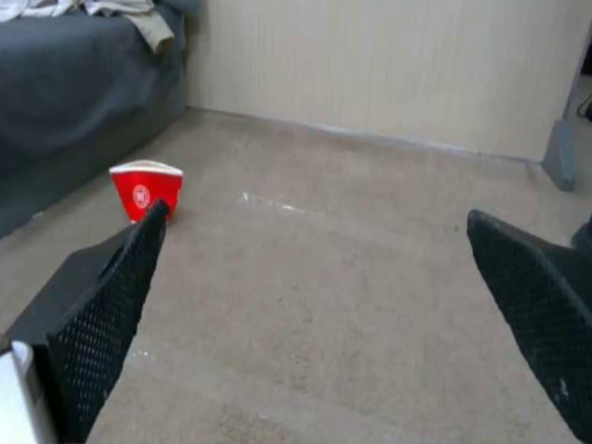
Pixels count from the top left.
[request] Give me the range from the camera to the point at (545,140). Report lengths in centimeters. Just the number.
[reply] 103.1
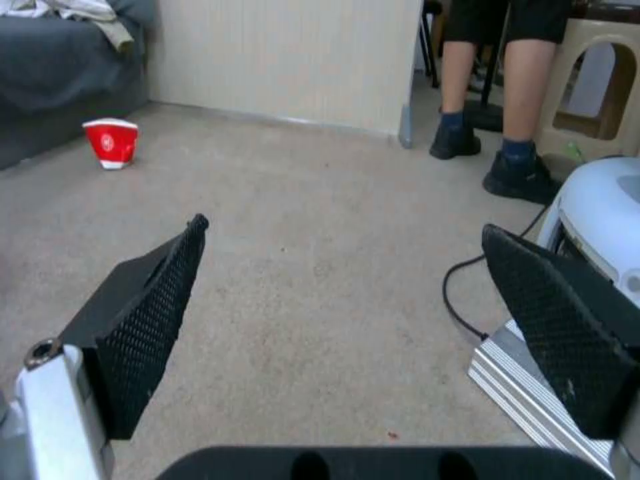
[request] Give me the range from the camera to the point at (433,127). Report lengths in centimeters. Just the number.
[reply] 157.9
